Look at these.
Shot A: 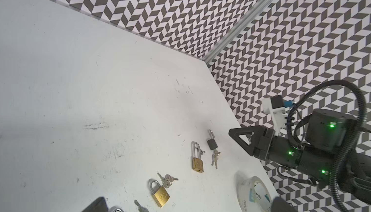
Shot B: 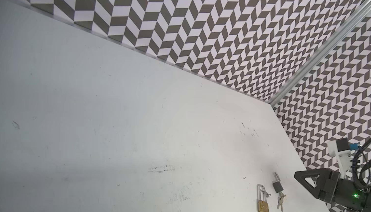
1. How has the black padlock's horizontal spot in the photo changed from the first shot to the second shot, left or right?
right
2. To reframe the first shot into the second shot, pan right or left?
left
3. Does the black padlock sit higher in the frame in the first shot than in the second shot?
yes
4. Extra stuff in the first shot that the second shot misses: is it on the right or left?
right
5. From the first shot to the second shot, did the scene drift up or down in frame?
down
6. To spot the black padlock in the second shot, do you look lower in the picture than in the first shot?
yes
